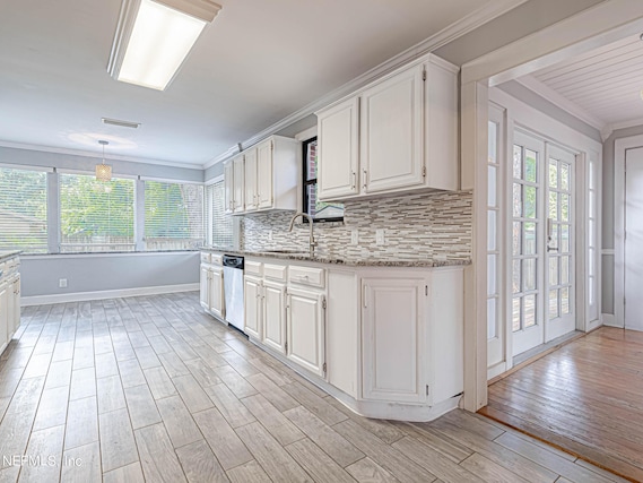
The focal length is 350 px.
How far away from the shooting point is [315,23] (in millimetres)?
2236

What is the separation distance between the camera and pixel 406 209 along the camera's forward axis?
8.57 ft

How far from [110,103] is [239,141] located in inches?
72.5

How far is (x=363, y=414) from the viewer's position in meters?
2.09

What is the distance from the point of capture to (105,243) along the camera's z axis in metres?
5.89

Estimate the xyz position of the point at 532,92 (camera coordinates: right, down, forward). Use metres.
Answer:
(1.85, -1.31, 3.05)

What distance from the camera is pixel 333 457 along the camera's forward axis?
5.54 feet

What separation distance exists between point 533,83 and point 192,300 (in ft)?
17.5

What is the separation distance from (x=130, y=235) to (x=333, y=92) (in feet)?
15.4

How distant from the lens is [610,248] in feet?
13.4

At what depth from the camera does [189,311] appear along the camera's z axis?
15.9ft

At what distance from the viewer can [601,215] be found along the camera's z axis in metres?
4.12

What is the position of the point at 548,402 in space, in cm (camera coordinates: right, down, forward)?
(147, 104, 226)

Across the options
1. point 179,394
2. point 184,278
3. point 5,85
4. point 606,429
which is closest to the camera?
point 606,429

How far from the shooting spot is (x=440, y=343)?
6.76 feet

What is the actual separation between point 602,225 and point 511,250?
2311 mm

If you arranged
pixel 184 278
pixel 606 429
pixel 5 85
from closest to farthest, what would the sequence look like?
pixel 606 429 < pixel 5 85 < pixel 184 278

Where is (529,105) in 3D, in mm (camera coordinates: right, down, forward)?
(1793, -1171, 3004)

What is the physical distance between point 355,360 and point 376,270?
562 mm

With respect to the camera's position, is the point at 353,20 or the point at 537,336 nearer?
the point at 353,20

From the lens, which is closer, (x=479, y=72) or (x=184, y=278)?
(x=479, y=72)

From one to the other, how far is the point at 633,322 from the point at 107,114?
642 cm

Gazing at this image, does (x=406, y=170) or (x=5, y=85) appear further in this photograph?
(x=5, y=85)
